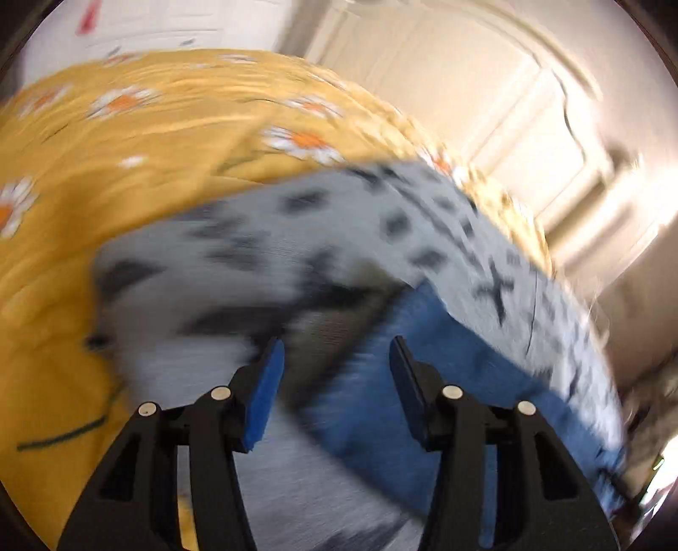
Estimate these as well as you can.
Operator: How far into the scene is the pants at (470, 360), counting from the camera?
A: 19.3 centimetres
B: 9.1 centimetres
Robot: A
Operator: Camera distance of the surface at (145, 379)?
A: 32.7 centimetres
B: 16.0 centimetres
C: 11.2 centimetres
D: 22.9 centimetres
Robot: C
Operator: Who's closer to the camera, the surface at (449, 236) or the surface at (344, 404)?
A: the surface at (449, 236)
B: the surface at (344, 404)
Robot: B
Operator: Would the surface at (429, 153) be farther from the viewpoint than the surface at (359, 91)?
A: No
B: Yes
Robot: A
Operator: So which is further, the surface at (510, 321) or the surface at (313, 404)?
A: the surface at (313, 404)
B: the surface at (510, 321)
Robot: B
